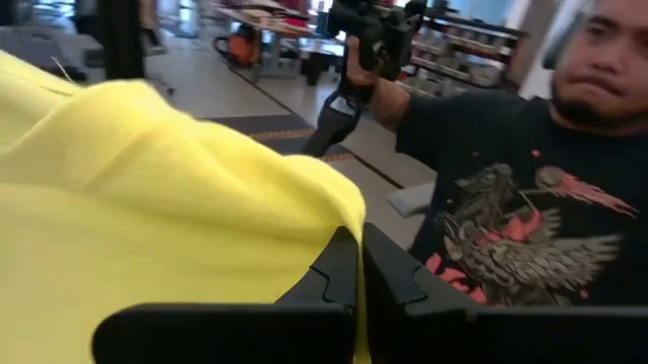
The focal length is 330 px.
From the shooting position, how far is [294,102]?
4.170m

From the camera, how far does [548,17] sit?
9.725 feet

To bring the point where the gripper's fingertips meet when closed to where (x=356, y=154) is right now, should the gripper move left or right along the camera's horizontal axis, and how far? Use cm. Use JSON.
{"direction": "right", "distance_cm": 28.2}

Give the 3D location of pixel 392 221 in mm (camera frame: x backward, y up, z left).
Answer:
(-2280, -253, -456)

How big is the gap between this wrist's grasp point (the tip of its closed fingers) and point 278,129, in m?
3.284

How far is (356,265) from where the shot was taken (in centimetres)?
7.9

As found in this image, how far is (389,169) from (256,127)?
1346mm

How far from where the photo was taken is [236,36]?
4.740m

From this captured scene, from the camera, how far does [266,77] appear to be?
5.003m

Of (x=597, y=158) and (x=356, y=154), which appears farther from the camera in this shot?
(x=356, y=154)

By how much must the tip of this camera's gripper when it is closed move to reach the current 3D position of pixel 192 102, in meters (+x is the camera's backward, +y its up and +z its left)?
(-3.392, 0.908, 1.442)

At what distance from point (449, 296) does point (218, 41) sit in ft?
18.998

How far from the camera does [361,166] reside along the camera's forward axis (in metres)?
2.972

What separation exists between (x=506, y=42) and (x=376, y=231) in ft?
12.075

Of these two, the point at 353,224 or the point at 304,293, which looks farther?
the point at 353,224

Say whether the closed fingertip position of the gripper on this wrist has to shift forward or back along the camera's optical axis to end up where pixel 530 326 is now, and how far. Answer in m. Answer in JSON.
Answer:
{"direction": "back", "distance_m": 0.075}

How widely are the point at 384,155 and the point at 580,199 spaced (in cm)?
282.9

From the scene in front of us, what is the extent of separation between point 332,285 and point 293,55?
210.28 inches

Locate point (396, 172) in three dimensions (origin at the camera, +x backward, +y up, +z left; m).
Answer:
(-2.979, 0.119, -0.632)

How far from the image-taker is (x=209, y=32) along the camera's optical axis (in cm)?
528.1

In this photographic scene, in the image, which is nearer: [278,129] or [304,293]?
[304,293]

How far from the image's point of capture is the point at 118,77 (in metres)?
0.360

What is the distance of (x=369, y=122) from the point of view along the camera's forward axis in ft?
13.338

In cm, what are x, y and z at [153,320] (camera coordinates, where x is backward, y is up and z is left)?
(-3.4, -1.4, 1.8)

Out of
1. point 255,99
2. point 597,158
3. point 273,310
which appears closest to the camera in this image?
point 273,310

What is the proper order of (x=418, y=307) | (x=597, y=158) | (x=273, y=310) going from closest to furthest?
(x=273, y=310), (x=418, y=307), (x=597, y=158)

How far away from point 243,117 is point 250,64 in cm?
189.7
